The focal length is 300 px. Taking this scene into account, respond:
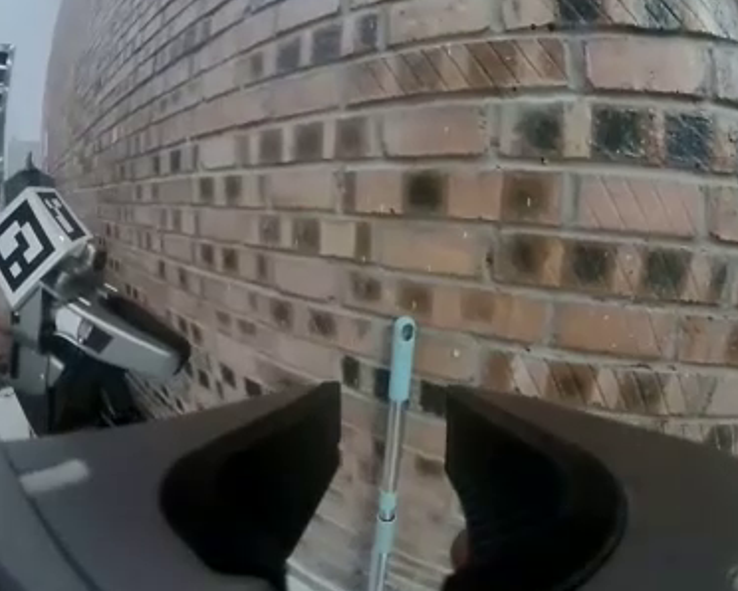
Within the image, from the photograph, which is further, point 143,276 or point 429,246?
point 143,276

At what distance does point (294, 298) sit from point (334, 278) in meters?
0.083

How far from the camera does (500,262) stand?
0.879ft

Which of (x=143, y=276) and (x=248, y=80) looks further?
(x=143, y=276)

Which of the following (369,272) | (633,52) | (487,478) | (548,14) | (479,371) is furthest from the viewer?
(369,272)

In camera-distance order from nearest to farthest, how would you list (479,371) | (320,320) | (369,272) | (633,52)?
(633,52) → (479,371) → (369,272) → (320,320)

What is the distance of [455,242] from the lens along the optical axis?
28.5 cm

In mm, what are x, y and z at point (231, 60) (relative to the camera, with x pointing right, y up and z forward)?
(-234, 366, 371)

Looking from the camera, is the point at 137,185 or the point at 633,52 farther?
the point at 137,185

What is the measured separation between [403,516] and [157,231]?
2.514ft

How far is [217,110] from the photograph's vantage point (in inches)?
16.27

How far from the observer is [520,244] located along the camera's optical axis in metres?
0.253

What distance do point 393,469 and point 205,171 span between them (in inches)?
21.90

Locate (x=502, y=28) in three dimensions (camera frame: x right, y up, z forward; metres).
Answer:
(0.122, 0.243, 0.192)

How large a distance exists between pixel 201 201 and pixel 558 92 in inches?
22.04

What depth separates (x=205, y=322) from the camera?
590mm

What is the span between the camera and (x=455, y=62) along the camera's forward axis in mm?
225

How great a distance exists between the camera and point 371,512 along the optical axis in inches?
19.50

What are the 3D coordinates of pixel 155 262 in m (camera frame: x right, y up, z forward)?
(-0.529, 0.063, 0.665)

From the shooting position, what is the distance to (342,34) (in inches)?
10.65

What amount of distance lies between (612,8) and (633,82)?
74 millimetres

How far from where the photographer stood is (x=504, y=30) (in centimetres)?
19.1

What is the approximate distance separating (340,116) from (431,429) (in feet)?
1.312
